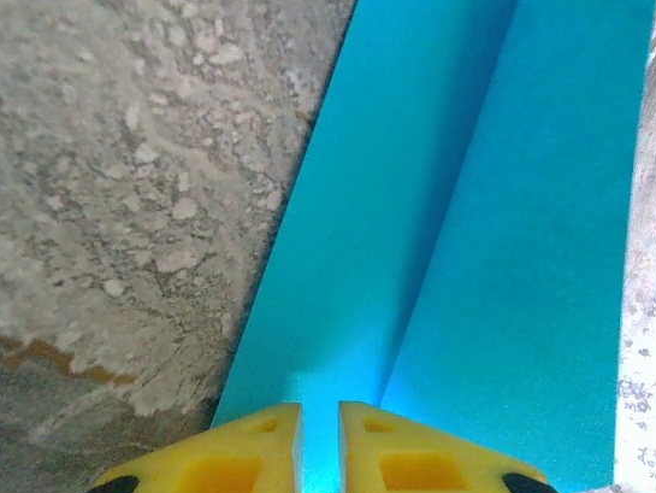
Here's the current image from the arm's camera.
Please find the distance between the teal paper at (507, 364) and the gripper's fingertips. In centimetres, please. 4
